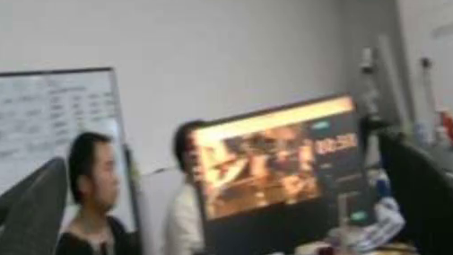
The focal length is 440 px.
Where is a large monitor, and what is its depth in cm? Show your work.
Location: (273, 171)
Endpoints: (200, 198), (361, 164)
Size in pixels = sqrt((361 - 200)**2 + (198 - 164)**2) = 165 px
Real size ~ 55.4 cm
Depth = focal length * real size / size in pixels = 440 * 55.4 / 165 = 147.7 cm
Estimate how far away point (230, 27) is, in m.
4.194
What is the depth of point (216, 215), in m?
1.448
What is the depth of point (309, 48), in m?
5.215
